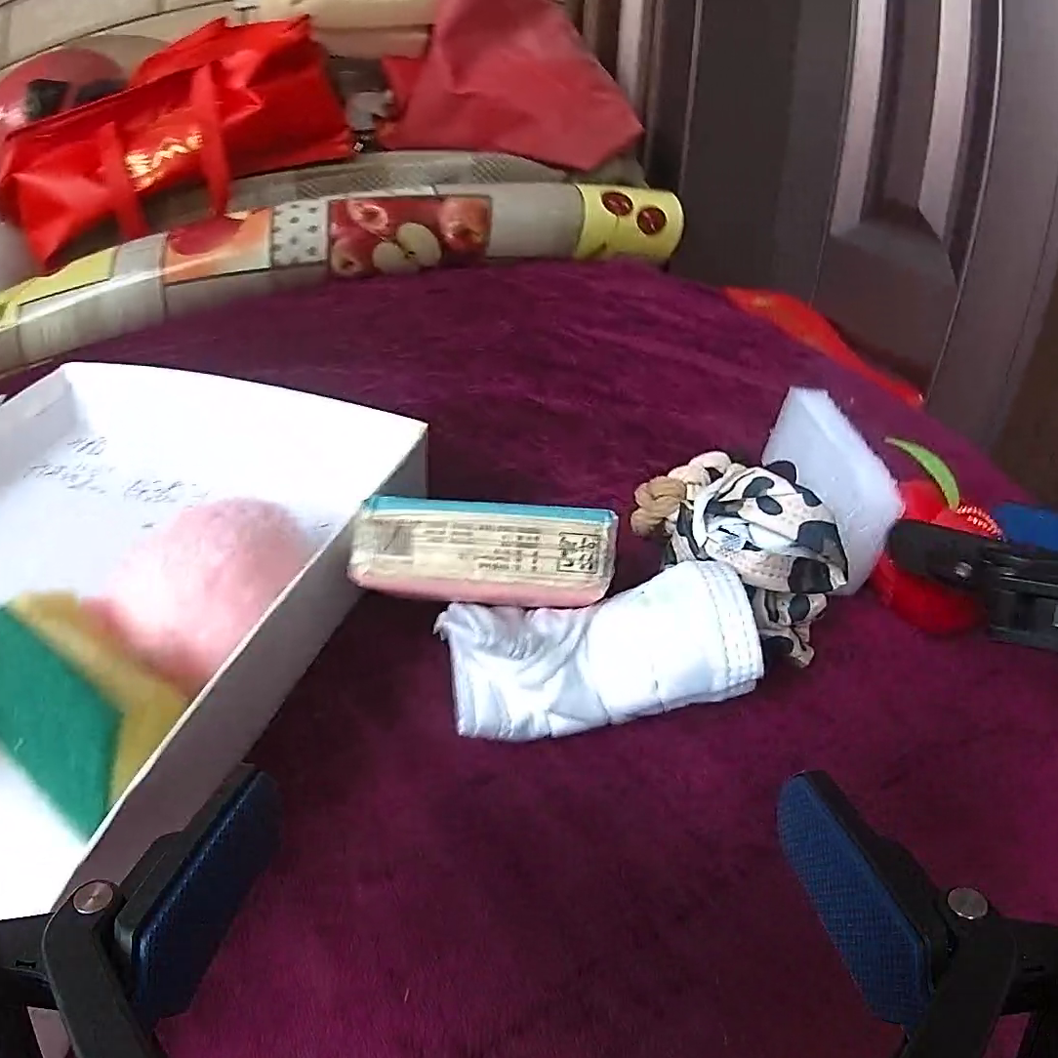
Prompt: Between the green-and-yellow scrub sponge located at 68,706 and the packaged pink-and-teal sponge located at 485,556, what's closest to the camera?
Response: the green-and-yellow scrub sponge

Prompt: What's the grasp width for the packaged pink-and-teal sponge located at 485,556, in centimeters?
Response: approx. 2.8 centimeters

Prompt: What's the distance from my viewpoint to the white box located at 303,598, in centimeters?
Response: approx. 15.8 centimeters

